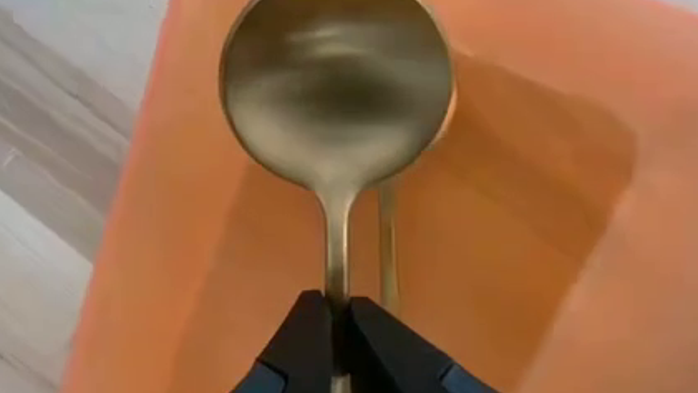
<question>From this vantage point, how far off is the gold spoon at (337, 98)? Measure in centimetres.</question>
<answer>Its depth is about 9.2 centimetres.</answer>
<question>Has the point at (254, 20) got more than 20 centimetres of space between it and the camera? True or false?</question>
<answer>false</answer>
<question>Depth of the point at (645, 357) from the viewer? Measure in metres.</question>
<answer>0.170 metres or so.</answer>
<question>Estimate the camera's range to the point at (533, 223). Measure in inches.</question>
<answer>About 6.5 inches from the camera.</answer>
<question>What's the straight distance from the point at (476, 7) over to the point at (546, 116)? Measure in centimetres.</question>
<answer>About 3.7 centimetres.</answer>
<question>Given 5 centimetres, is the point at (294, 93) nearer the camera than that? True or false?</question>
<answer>false</answer>
